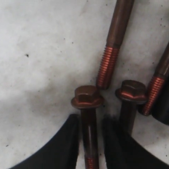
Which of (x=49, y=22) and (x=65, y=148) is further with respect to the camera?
(x=49, y=22)

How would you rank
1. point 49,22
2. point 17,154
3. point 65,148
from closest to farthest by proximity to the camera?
point 65,148, point 49,22, point 17,154

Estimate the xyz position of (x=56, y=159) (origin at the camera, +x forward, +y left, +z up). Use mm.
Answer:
(68, 11, -28)

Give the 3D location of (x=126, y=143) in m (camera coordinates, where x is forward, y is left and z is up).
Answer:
(0.080, -0.019, -0.027)

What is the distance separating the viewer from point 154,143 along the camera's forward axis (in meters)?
0.129

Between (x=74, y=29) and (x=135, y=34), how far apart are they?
38 mm

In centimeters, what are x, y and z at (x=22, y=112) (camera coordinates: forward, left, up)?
(11.6, 4.1, -1.8)

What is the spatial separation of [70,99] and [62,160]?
0.173ft

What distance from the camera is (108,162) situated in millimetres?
102

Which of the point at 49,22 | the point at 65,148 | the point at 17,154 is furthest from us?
the point at 17,154

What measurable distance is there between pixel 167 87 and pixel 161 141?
0.045 metres

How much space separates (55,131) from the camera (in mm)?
122

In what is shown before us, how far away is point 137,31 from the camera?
0.106m

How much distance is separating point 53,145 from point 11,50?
0.205 feet

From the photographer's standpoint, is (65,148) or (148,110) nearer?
(65,148)

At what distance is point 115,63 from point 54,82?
4.0cm

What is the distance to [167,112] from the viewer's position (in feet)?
0.352

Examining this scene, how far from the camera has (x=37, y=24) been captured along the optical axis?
0.334ft

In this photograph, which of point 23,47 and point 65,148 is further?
point 23,47

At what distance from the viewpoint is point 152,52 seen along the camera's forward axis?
110 mm

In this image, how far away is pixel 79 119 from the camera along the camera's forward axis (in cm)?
12.0

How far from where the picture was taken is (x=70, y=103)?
0.117 m
